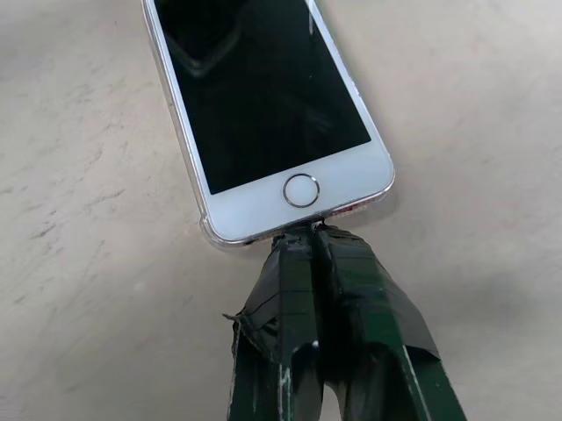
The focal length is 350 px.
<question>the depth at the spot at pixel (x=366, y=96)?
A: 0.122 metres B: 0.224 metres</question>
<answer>A: 0.122 metres</answer>
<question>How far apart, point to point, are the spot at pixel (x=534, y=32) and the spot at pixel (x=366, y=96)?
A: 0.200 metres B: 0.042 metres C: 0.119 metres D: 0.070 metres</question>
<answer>D: 0.070 metres</answer>
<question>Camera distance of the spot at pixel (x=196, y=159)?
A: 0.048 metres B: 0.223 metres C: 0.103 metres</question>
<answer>C: 0.103 metres</answer>
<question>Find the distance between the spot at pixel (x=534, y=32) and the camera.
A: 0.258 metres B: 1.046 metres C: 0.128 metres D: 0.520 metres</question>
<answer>C: 0.128 metres</answer>
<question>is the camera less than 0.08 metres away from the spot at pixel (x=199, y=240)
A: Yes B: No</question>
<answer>B: No</answer>
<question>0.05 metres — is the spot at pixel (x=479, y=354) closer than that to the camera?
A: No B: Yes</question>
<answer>A: No</answer>
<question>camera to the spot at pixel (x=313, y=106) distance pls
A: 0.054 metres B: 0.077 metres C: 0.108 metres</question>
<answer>C: 0.108 metres</answer>
